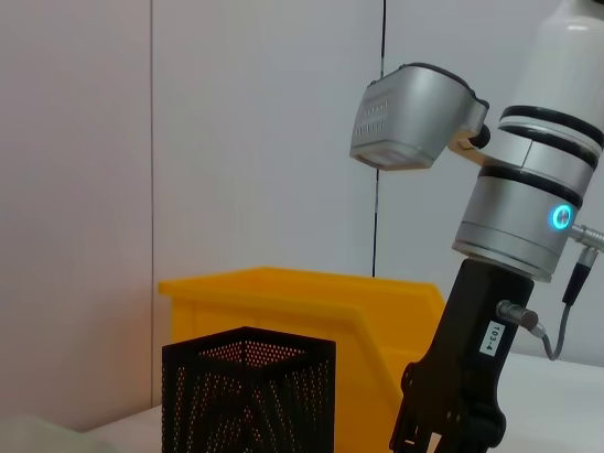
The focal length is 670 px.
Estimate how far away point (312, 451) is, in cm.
37.9
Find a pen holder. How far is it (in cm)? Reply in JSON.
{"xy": [248, 394], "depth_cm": 33.9}
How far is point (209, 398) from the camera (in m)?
0.352
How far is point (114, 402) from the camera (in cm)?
57.3
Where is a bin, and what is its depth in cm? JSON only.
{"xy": [368, 368], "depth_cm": 44.9}
